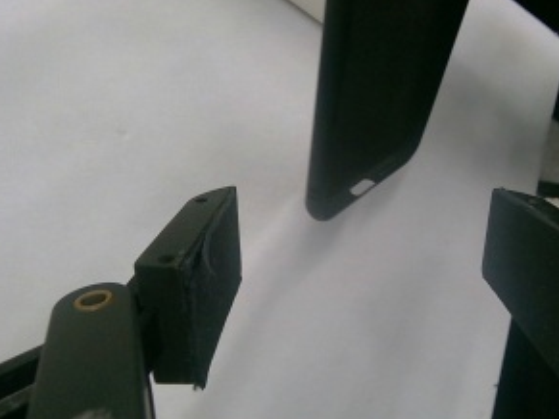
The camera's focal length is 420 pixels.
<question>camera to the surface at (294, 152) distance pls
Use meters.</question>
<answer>Roughly 0.253 m.</answer>
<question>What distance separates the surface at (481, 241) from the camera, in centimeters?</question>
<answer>Roughly 26.9 cm.</answer>
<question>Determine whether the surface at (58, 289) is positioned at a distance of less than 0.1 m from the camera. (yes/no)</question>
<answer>No.</answer>
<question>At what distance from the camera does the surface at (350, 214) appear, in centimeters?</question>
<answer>Roughly 24.6 cm.</answer>
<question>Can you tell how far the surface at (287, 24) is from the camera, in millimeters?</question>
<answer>Roughly 299 mm.</answer>
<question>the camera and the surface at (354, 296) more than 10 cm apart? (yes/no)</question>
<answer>Yes.</answer>
